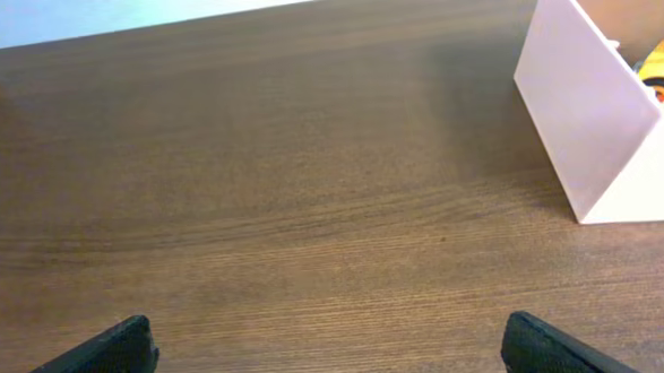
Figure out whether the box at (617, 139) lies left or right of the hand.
To reach the box at (617, 139), the hand has to go right.
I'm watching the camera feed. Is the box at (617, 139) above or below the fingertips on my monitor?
The box at (617, 139) appears above the fingertips in the picture.
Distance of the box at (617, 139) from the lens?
Seen from the camera, the box at (617, 139) lies at a depth of 8.9 inches.
